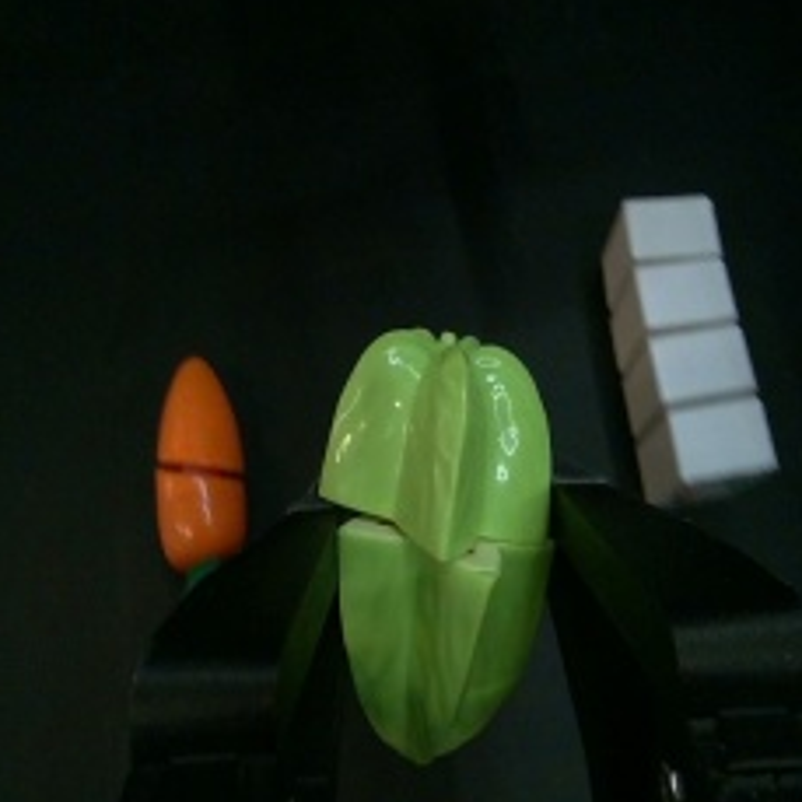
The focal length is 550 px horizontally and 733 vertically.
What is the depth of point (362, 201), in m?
0.273
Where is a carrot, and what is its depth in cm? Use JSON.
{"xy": [197, 460], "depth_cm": 21.4}
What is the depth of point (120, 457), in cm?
24.0
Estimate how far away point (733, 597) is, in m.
0.076
